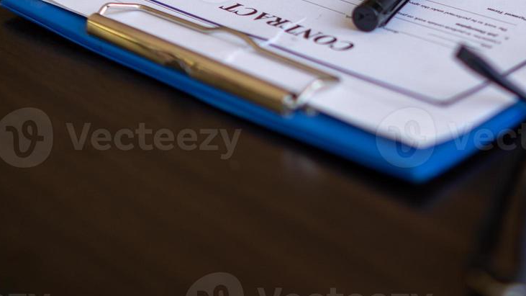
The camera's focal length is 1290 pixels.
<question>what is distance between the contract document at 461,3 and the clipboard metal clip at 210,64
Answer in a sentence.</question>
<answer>It comes to 107 mm.</answer>
